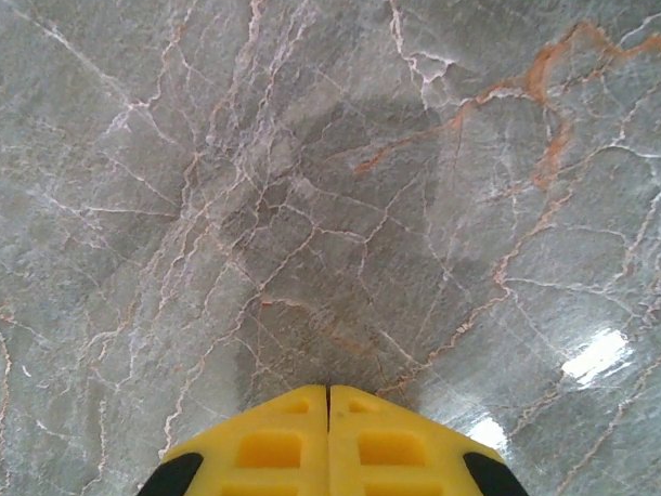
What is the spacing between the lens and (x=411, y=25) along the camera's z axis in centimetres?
7.8

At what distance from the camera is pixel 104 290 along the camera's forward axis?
93 mm

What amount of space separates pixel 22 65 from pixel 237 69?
4.4 centimetres

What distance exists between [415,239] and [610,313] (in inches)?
1.70

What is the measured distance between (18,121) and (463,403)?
0.366ft

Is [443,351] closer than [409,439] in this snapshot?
No

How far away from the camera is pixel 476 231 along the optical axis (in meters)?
0.085

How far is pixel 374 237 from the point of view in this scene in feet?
0.285

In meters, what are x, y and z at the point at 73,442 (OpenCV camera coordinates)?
(-0.062, 0.047, 0.102)

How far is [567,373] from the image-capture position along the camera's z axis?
3.54 inches

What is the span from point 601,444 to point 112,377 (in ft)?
0.366

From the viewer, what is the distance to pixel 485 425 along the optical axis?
9.4 cm

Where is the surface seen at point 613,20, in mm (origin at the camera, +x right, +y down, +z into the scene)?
(51, -41, 76)

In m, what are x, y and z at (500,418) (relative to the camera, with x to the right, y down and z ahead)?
(0.037, 0.038, 0.093)

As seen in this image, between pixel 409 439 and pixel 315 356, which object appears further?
pixel 315 356

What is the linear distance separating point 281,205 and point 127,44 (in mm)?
43

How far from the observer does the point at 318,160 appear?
8.4 cm

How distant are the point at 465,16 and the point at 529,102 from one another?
20 millimetres

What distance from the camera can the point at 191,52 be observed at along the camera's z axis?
0.268 feet

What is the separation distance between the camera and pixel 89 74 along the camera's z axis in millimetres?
84
